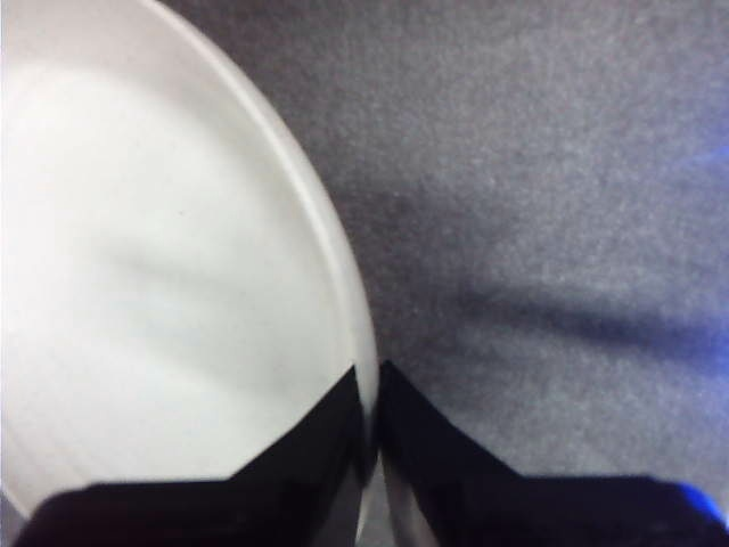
(1) From the plate at 149,286, how far is pixel 499,60, in millimeters? Just the number.
Solution: 121
(2) Find the depth of the plate at 149,286. Use millimeters. Just the number.
Solution: 162
(3) Find the distance between pixel 612,286 and the camera. Use millimeters. Just the number.
Solution: 131
(4) distance camera pixel 165,166
Use millimeters. Just the number.
Solution: 147
(5) Pixel 548,106: less than 50mm from camera?
Solution: nope
(6) quick q: pixel 227,143 under 60mm from the cam?
Solution: nope
(7) Has pixel 505,280 got more than 70mm of space between it and the camera?
Solution: yep
(8) What distance is pixel 463,87 from the camera at, in millimeters? Just the number.
Solution: 132
